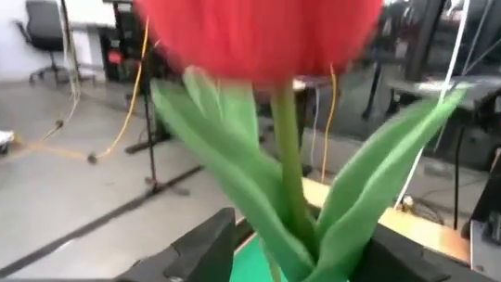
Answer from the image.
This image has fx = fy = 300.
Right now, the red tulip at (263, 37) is 7 centimeters from the gripper tips.
